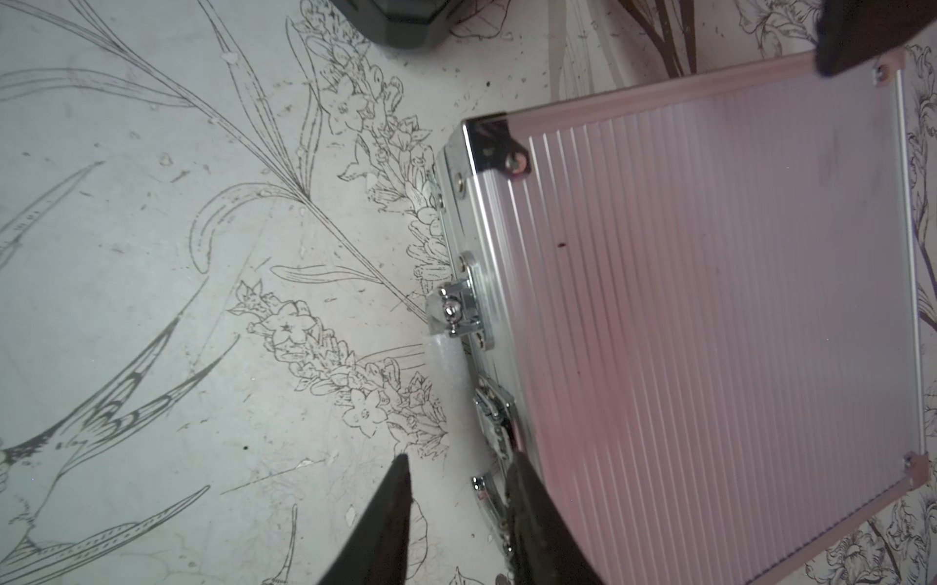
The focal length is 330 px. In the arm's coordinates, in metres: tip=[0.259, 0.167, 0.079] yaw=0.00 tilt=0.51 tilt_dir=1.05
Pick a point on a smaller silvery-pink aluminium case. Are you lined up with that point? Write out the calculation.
Smaller silvery-pink aluminium case: pixel (678, 299)
Where the gripper would land: (423, 391)
Error right in the image ~ 0.087 m
Error up in the image ~ 0.045 m
Image right, in the arm's axes = (cos(yaw), sin(yaw)) = (cos(0.00), sin(0.00)) = (1.000, 0.000)
Image up, in the arm's axes = (-sin(yaw), cos(yaw)) = (0.000, 1.000)
Move = error right * image right + error up * image up = 0.087 * (1.000, 0.000) + 0.045 * (0.000, 1.000) = (0.087, 0.045) m
Goal = tip + move = (0.259, 0.167) + (0.087, 0.045) = (0.346, 0.212) m
Length of the move = sqrt(0.087**2 + 0.045**2) = 0.098 m
Lined up (within 0.02 m)? 0.098 >= 0.02, so no
